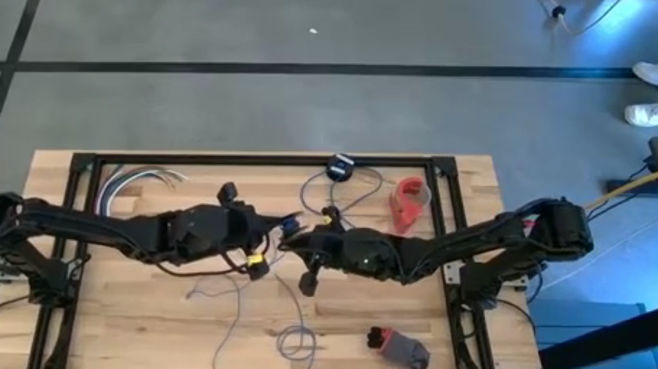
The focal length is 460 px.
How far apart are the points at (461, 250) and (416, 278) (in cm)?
10.4
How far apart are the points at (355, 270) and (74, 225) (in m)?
0.50
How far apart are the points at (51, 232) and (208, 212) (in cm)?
24.0
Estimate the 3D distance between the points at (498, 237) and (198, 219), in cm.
46.6
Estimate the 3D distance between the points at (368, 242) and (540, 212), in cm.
27.5
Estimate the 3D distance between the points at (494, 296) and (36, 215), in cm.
84.0
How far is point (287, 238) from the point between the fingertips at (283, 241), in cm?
1.4
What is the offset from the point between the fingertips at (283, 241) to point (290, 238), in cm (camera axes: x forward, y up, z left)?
-1.2, 0.6, -1.4
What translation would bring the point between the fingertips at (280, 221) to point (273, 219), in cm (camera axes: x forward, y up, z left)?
-1.5, 0.2, 1.4
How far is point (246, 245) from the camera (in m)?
0.83
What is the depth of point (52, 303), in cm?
96.1
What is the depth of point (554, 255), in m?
0.70
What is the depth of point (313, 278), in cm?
86.9
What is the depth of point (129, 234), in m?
0.74
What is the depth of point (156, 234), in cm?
75.9
